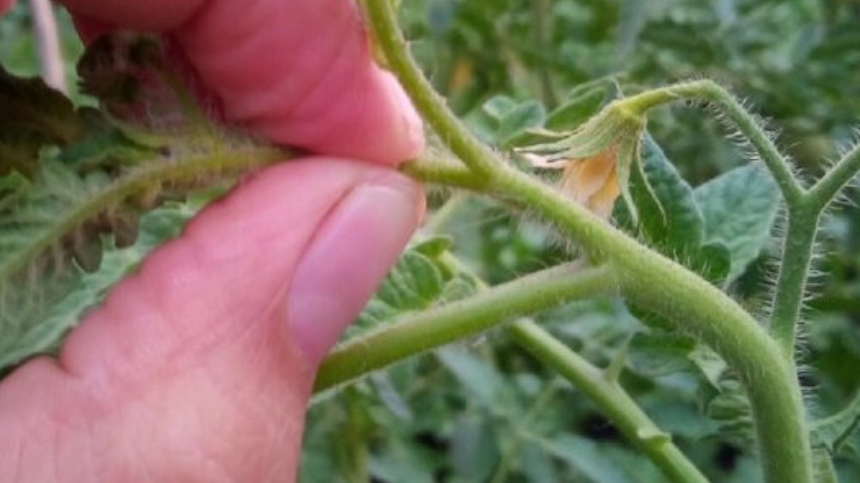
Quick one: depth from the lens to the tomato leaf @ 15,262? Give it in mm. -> About 174 millimeters.
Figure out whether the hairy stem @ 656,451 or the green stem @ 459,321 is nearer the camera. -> The green stem, by the look of it.
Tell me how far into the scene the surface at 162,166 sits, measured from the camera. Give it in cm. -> About 18 centimeters.
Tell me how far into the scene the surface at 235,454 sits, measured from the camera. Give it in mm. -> Its depth is about 184 millimeters.
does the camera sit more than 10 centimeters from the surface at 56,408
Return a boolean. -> true
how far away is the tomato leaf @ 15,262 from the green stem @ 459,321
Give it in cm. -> roughly 4 centimeters
